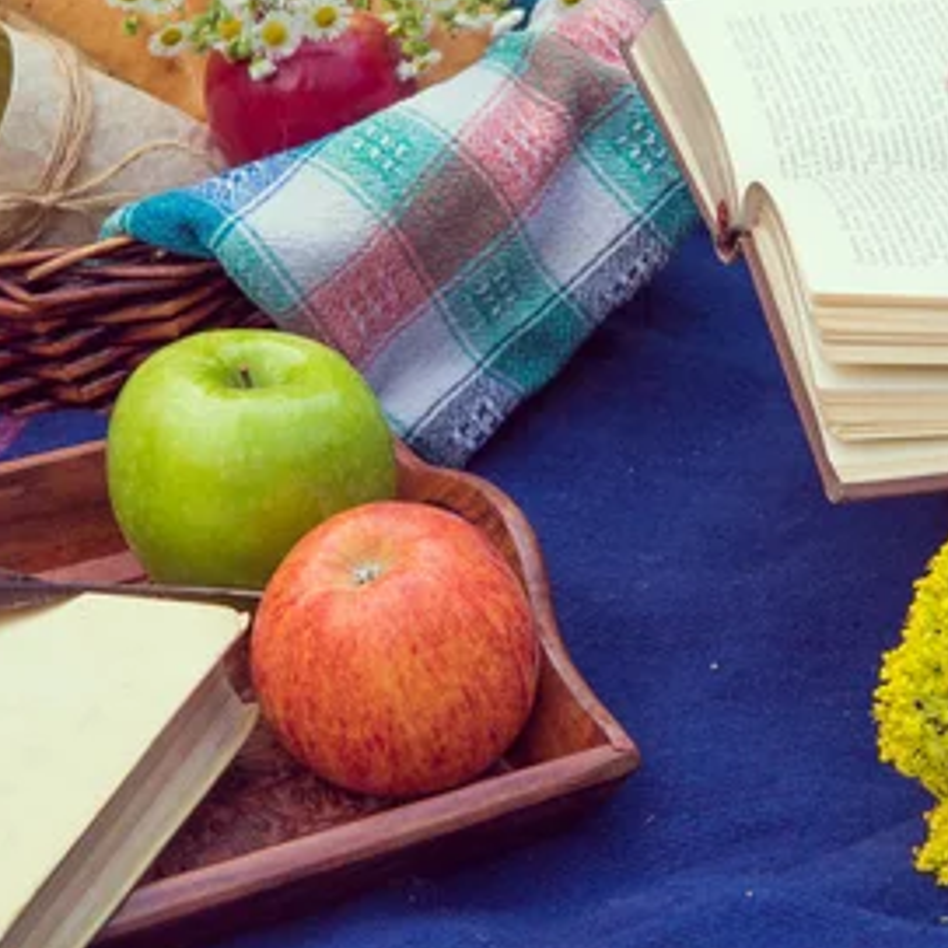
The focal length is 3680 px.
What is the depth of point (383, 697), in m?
0.963
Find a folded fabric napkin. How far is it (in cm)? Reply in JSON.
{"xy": [474, 194], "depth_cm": 118.6}
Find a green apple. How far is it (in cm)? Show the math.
Location: (239, 453)
Edges: (113, 512), (372, 393)
Size in pixels = √((372 - 113)² + (512 - 393)²) = 285 px
Real size ≈ 8.0 cm
Depth = focal length · real size / size in pixels = 3680 · 8.0 / 285 = 103.3 cm
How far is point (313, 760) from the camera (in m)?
0.980
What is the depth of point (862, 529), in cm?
114.2
